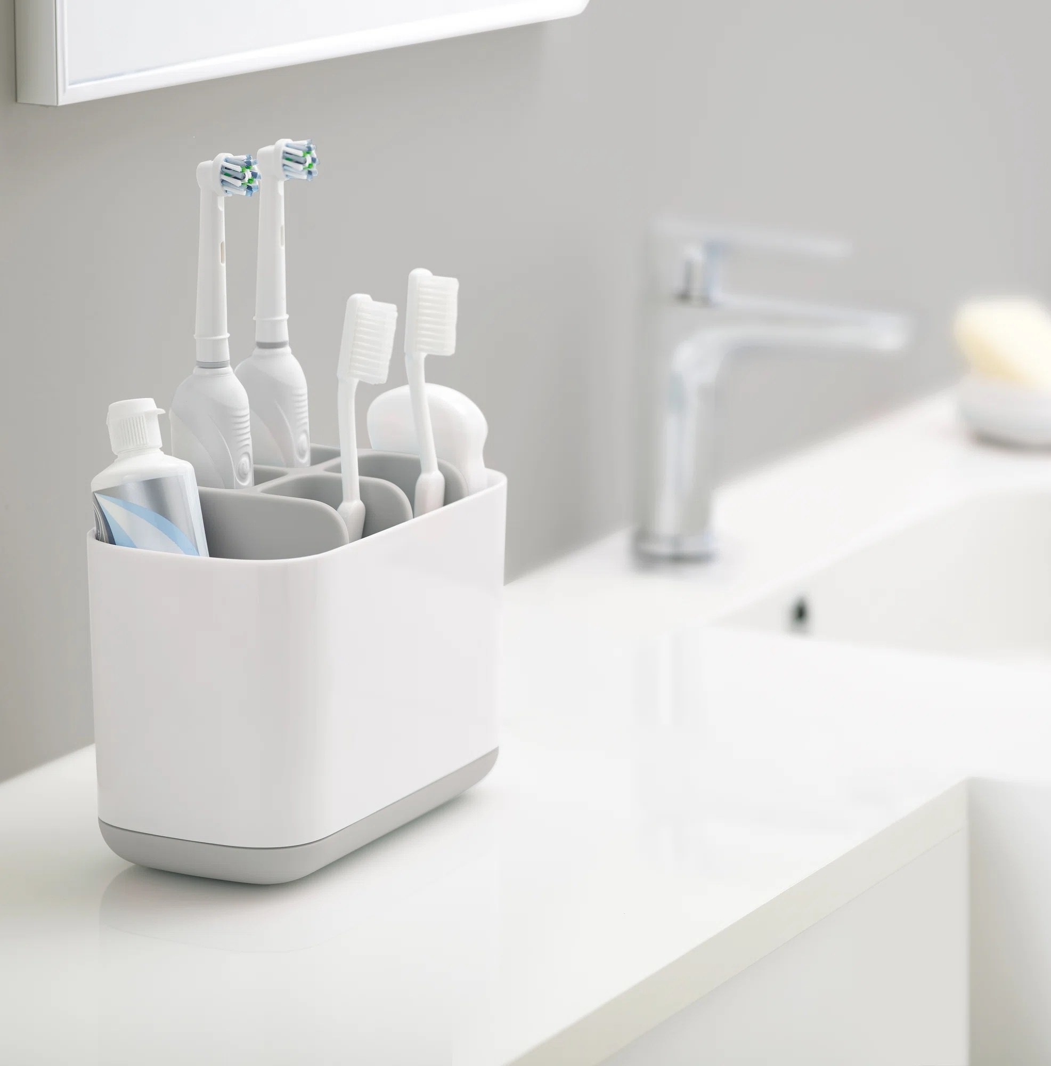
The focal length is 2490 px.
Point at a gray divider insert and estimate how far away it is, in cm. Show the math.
Pixel: (314, 504)
Endpoints: (205, 530), (458, 472)
Size in the image = √((458 - 205)² + (530 - 472)²) = 260 px
Actual size ≈ 10.3 cm
Depth = focal length · actual size / size in the image = 2490 · 10.3 / 260 = 98.6 cm
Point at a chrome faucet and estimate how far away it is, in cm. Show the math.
Pixel: (702, 356)
Endpoints: (635, 544), (776, 237)
Size in the image = √((776 - 635)² + (544 - 237)²) = 338 px
Actual size ≈ 20.1 cm
Depth = focal length · actual size / size in the image = 2490 · 20.1 / 338 = 148.1 cm
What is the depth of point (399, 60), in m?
1.26
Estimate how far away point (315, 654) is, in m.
0.96
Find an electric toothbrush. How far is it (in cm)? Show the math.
Pixel: (213, 376)
Endpoints: (210, 485), (223, 152)
Size in the image = √((223 - 210)² + (485 - 152)²) = 333 px
Actual size ≈ 13.4 cm
Depth = focal length · actual size / size in the image = 2490 · 13.4 / 333 = 100.2 cm
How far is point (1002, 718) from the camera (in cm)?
119.0
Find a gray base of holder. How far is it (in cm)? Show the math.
Pixel: (293, 854)
Endpoints: (121, 857), (491, 767)
Size in the image = √((491 - 121)² + (857 - 767)²) = 381 px
Actual size ≈ 15.1 cm
Depth = focal length · actual size / size in the image = 2490 · 15.1 / 381 = 98.7 cm
